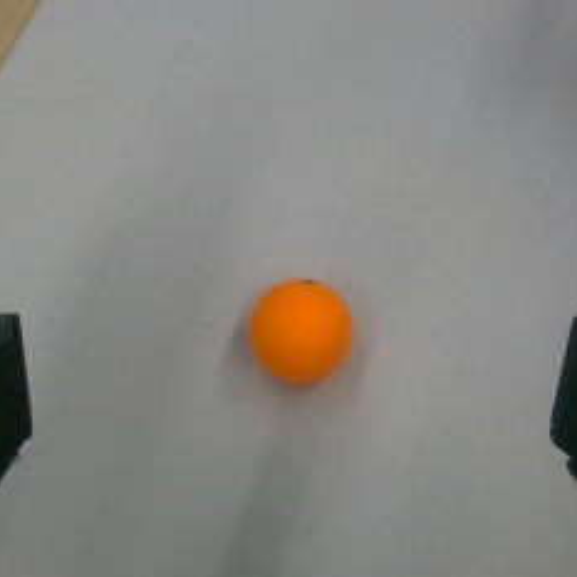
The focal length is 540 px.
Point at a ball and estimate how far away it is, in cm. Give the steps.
Position in the image: (303, 330)
Opposite edges: (264, 294), (338, 368)
Size in pixels = √((338 − 264)² + (368 − 294)²) = 105 px
Physical size ≈ 3.9 cm
Distance from the camera = focal length × physical size ÷ size in pixels = 540 × 3.9 ÷ 105 = 20.1 cm
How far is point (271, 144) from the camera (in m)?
0.277
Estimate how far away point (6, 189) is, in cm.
29.6
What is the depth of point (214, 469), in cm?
22.2
